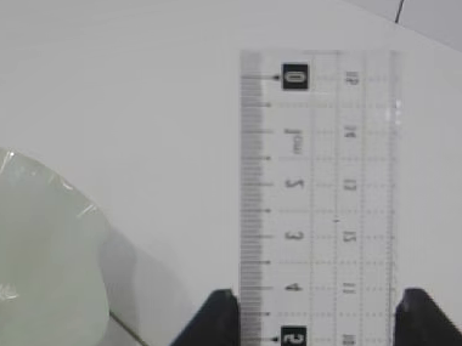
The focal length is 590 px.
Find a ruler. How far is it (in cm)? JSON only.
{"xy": [321, 111], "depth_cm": 12.3}
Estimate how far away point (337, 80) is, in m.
0.123
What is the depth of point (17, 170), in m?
0.326
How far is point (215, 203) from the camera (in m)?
0.422
